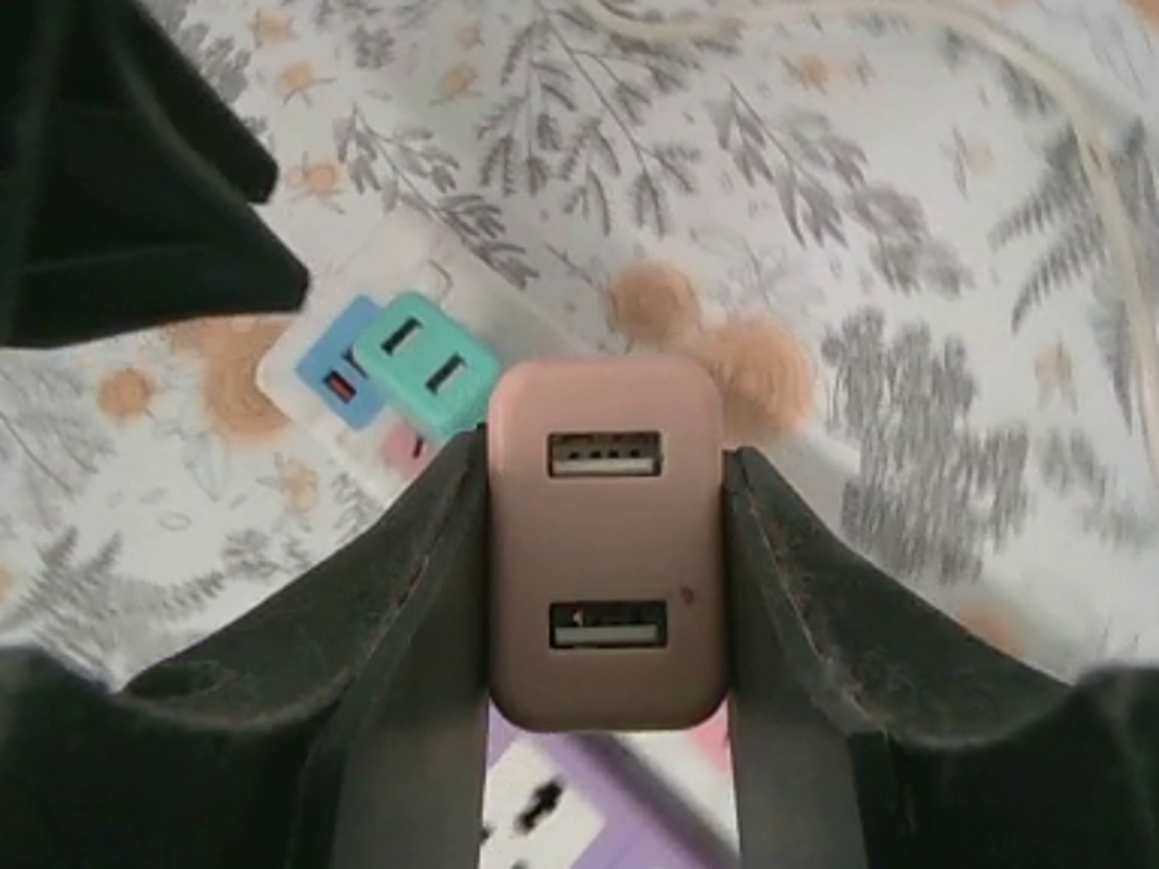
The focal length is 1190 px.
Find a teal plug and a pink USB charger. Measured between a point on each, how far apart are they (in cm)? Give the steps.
Teal plug: pixel (424, 363), depth ≈ 32.0 cm
Pink USB charger: pixel (605, 448), depth ≈ 12.6 cm
Difference in the image plane ≈ 5.2 cm
Depth difference = 32.0 - 12.6 = 19.4 cm
Distance = sqrt(difference in the image plane^2 + depth difference^2) = sqrt(5.2^2 + 19.4^2) = 20.1 cm
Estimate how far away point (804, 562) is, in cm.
10.1
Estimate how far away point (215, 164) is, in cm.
33.1
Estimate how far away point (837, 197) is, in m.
0.39
